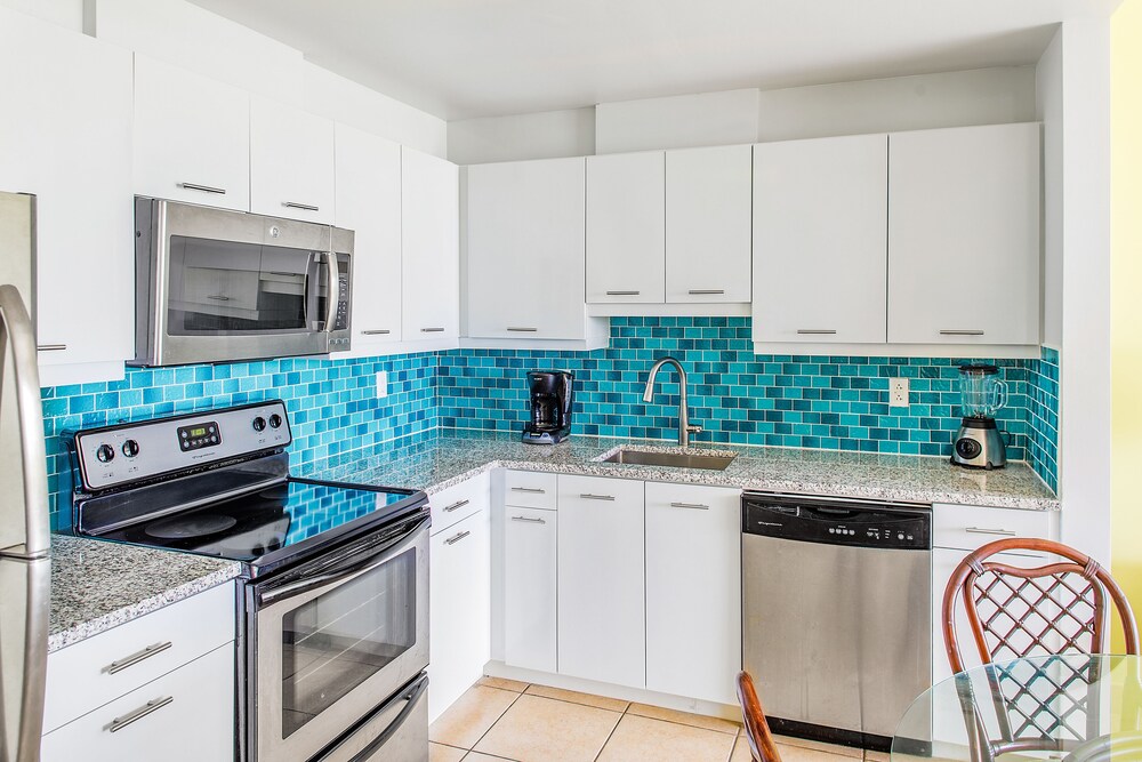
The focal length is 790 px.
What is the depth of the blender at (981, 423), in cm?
294.1
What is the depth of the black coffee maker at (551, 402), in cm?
346.7
